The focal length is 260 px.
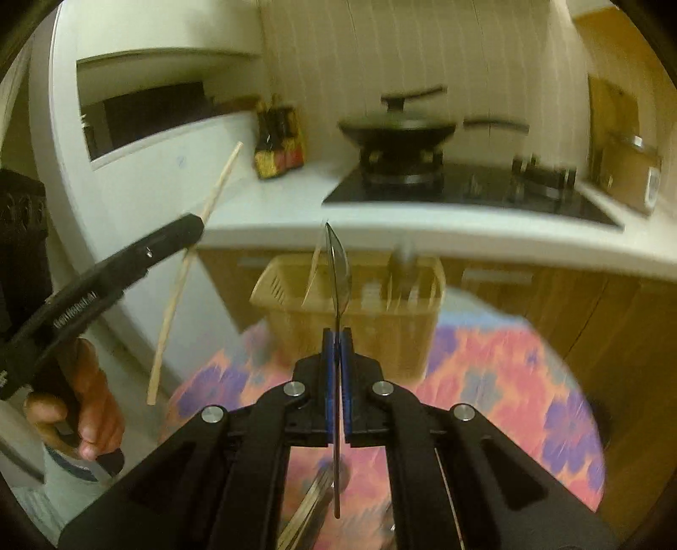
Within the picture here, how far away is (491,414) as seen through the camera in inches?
9.47

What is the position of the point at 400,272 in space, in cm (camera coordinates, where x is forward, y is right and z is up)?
(26.6, 6.5, 0.3)

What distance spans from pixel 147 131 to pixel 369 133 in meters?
0.81

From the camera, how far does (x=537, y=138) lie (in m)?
0.64

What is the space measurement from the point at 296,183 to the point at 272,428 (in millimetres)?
722

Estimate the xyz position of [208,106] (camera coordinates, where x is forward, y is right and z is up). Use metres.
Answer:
(0.675, -0.445, 0.581)

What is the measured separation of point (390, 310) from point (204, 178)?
639 mm

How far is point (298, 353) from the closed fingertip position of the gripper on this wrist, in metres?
0.18

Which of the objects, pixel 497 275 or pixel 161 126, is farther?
pixel 161 126

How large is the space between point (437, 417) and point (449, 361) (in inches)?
11.28

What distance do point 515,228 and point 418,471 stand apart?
1.444ft

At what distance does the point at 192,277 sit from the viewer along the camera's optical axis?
61.0 centimetres

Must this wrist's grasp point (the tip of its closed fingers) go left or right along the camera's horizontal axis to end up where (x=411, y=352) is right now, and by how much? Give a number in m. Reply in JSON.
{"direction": "right", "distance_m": 0.077}

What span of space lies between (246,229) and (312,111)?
0.64 metres

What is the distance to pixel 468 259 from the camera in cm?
41.3

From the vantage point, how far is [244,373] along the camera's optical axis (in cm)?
34.5

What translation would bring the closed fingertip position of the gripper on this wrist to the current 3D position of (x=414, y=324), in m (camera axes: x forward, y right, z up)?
(0.100, 0.070, -0.009)

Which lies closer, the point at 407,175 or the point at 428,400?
the point at 428,400

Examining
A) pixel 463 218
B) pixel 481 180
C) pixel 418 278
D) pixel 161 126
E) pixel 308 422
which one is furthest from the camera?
pixel 161 126

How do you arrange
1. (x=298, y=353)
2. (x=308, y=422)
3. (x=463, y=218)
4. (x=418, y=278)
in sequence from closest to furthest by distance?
(x=308, y=422) < (x=418, y=278) < (x=298, y=353) < (x=463, y=218)

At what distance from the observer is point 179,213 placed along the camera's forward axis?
0.55 m

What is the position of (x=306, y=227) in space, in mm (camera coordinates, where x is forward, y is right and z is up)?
(464, -56, 86)

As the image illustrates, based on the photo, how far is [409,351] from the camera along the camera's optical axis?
0.843ft

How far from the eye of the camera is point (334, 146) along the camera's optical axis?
920 mm

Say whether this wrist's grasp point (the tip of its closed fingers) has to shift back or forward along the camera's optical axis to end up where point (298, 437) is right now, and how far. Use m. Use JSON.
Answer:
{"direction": "back", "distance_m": 0.066}

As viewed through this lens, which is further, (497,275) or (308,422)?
(497,275)

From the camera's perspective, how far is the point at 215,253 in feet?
1.95
